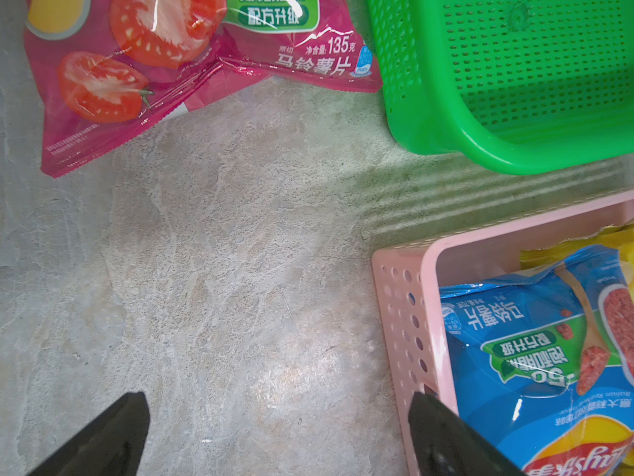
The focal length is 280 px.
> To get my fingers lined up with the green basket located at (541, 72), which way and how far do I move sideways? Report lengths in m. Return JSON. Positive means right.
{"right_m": 0.255}
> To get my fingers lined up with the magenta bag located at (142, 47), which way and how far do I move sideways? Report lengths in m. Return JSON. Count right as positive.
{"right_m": -0.065}
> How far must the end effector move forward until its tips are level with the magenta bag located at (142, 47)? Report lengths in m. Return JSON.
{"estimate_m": 0.095}
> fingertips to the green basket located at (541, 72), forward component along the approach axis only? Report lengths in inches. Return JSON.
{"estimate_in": 10.0}
